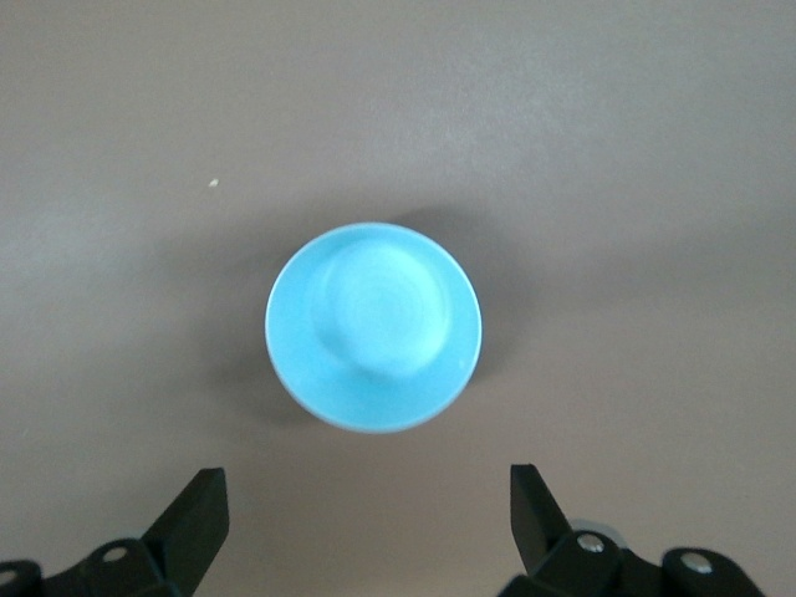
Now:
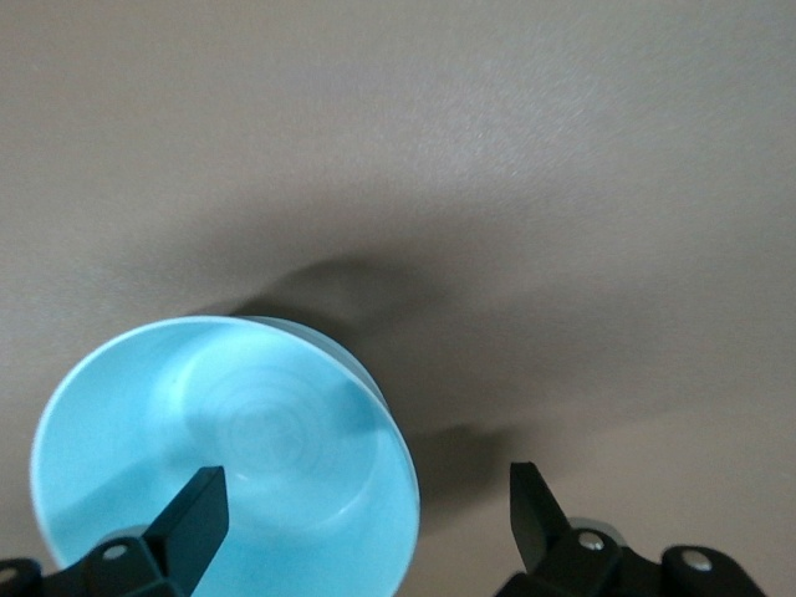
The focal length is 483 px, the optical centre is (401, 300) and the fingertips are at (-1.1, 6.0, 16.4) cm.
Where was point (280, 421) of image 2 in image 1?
[388, 300]
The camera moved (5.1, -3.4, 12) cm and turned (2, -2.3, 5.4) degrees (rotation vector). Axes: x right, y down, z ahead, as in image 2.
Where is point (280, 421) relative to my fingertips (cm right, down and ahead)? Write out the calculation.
Match in image 1: (388, 300)
Lens distortion: small
With the camera's turn undone = (388, 300) rotated by (-2, 2.3, -5.4) degrees = (408, 317)
Shift in x = 408 − 280 = 128 px
Pixels from centre = 408 − 401 = 7 px
Depth = (focal length × move right − pixels from centre × move ahead) ÷ shift = (483 × 5.1 − 7 × 12) ÷ 128 = (2463.3 − 84) ÷ 128 = 2379.3 ÷ 128 = 18.6 cm
Right of the camera = (x − centre x) × depth ÷ focal length = (280 − 401) × 18.6 ÷ 483 = -4.7 cm
Down from the camera = (y − centre y) × depth ÷ focal length = (421 − 300) × 18.6 ÷ 483 = 4.7 cm
Offset = (right, down, depth) − fingertips = (-4.7, 4.7, 18.6) − (-1.1, 6.0, 16.4) = (-3.6, -1.3, 2.2) cm
If I closed now, would that point be between the fingertips? no
